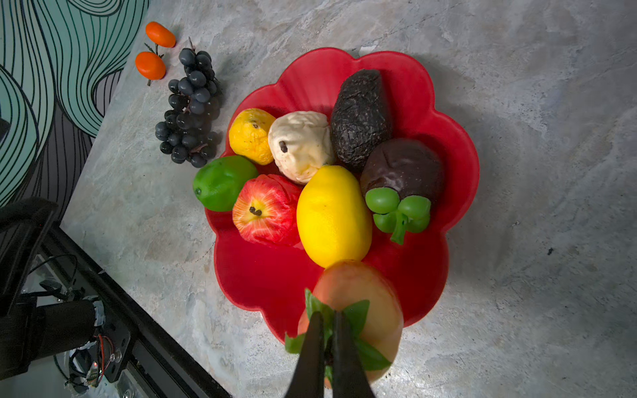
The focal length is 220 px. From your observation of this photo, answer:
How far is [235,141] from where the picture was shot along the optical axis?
0.229 m

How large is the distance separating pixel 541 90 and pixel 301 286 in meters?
0.270

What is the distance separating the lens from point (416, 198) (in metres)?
0.152

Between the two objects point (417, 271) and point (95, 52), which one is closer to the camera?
point (417, 271)

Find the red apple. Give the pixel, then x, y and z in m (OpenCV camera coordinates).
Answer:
(264, 210), at (-0.052, 0.011, 0.196)

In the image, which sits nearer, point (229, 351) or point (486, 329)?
point (486, 329)

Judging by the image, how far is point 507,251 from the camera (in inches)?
7.04

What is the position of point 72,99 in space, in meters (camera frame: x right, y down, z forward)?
(-0.544, -0.195, 0.480)

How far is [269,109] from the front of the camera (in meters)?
0.256

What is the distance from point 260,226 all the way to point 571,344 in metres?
0.242

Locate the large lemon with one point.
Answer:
(332, 216)

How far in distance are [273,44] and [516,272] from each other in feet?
1.257

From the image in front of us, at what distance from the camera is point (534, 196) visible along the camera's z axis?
17.9 centimetres

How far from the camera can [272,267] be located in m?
0.233

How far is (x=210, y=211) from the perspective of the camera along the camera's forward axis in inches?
9.47

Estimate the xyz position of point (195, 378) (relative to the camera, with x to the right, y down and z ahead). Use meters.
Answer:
(-0.153, 0.202, 0.265)

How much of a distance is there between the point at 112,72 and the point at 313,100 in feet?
1.923

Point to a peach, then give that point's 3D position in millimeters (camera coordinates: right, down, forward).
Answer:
[352,297], at (13, 44, 104)

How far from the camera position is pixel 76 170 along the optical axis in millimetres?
509

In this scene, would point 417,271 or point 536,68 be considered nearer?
point 417,271

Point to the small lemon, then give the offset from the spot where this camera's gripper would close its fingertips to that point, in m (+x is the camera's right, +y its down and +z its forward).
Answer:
[250, 136], offset (-0.073, -0.105, 0.123)
